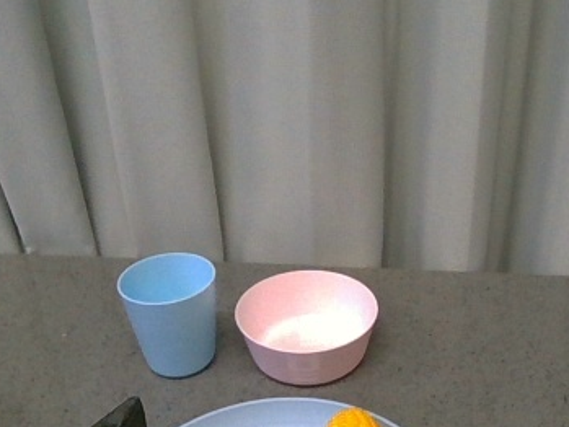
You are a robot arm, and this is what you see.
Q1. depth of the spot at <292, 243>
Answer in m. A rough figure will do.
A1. 0.69m

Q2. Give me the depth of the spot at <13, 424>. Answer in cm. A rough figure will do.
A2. 51cm

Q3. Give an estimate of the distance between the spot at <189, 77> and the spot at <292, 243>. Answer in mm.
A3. 197mm

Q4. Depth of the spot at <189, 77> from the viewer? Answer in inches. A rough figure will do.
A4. 25in

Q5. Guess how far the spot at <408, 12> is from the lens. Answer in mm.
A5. 596mm

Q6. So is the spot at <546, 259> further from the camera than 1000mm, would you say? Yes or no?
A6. No

